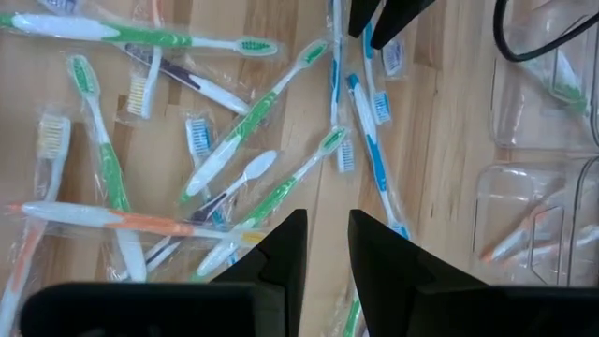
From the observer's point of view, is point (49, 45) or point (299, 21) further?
point (299, 21)

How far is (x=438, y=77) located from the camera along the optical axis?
332 mm

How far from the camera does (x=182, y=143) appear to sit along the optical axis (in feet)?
0.820

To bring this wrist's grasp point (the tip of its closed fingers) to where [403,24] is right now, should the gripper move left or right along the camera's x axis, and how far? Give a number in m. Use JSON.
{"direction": "right", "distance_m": 0.066}

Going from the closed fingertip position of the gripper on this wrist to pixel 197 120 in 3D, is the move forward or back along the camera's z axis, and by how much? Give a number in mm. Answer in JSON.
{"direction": "forward", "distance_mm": 137}

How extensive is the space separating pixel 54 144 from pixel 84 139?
1.9 cm

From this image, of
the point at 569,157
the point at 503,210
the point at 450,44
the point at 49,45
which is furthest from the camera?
the point at 569,157

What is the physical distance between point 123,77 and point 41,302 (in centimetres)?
23.7

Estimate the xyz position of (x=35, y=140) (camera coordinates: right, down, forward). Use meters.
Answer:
(-0.191, -0.021, 0.219)

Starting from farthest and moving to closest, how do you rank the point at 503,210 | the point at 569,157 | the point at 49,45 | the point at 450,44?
the point at 569,157
the point at 503,210
the point at 450,44
the point at 49,45

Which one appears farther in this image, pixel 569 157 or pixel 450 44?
pixel 569 157

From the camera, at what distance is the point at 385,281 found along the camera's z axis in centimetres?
7.2

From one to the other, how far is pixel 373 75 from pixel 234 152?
0.160 metres

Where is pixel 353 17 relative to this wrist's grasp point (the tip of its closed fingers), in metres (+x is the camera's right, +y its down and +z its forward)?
(0.029, -0.129, 0.111)

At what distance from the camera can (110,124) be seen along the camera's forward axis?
0.763 ft

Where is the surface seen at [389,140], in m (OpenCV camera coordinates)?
(0.094, -0.030, 0.315)

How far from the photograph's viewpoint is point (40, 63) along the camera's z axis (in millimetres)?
218

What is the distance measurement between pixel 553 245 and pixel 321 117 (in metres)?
0.363

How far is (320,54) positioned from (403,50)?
0.314 ft

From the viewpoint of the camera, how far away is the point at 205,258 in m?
0.242

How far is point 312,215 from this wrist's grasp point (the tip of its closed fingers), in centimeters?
18.2

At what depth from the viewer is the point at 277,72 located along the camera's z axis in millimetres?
274

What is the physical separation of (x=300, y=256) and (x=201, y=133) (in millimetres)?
192

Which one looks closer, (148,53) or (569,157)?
(148,53)

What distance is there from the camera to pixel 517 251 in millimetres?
373

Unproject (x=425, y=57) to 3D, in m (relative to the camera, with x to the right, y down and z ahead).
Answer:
(0.136, -0.121, 0.326)

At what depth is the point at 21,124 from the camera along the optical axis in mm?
216
